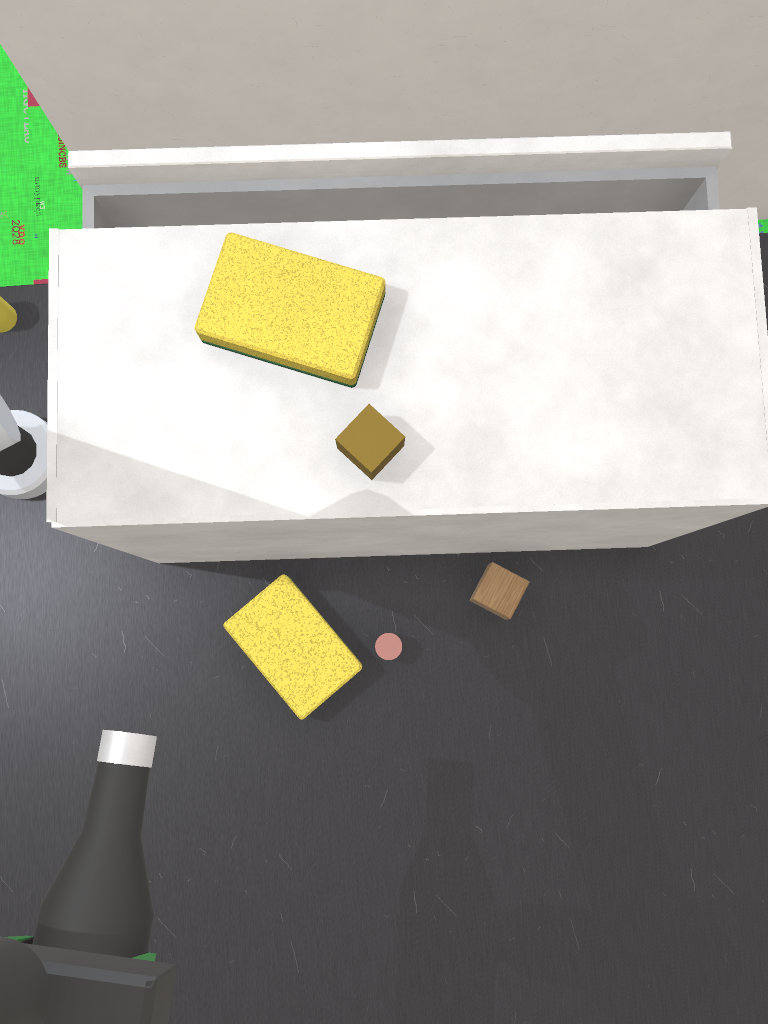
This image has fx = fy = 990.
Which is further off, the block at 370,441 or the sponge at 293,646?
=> sponge
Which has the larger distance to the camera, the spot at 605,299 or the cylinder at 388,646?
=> cylinder at 388,646
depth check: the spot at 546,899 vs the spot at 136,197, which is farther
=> spot at 546,899
